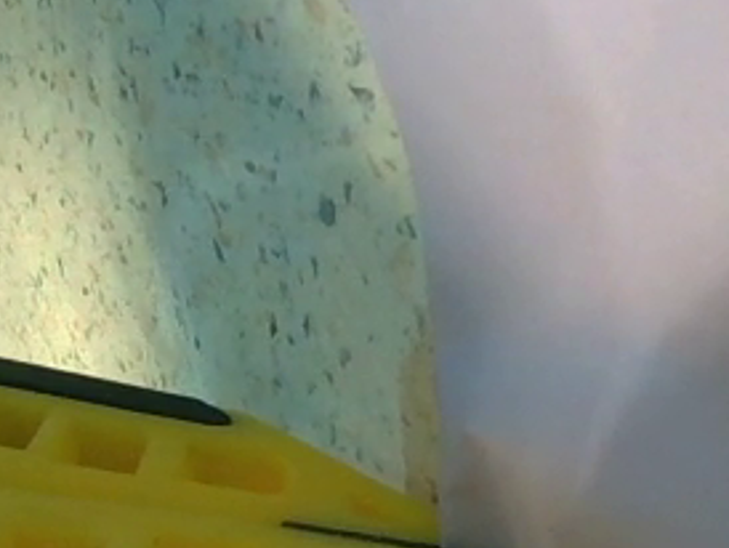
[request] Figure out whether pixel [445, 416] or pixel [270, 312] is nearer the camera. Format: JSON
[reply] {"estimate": "pixel [445, 416]"}
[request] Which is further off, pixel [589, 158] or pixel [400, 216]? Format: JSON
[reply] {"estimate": "pixel [400, 216]"}
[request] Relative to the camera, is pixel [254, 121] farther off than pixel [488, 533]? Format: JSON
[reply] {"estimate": true}
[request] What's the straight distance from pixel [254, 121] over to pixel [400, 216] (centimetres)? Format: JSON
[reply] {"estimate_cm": 3.0}
